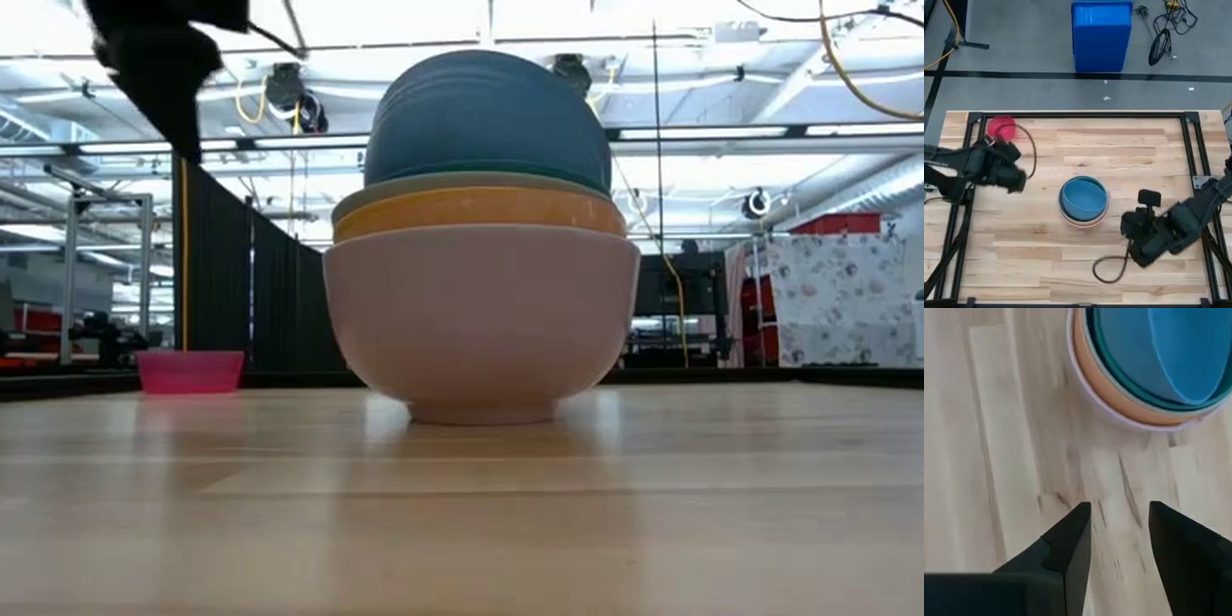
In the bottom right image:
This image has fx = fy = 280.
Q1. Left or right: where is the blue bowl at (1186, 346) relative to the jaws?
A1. My answer: right.

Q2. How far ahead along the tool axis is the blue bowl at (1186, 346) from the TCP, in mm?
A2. About 185 millimeters.

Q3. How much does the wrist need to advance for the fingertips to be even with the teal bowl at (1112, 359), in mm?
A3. 150 millimeters ahead.

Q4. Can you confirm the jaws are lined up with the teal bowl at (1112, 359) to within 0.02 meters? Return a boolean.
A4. false

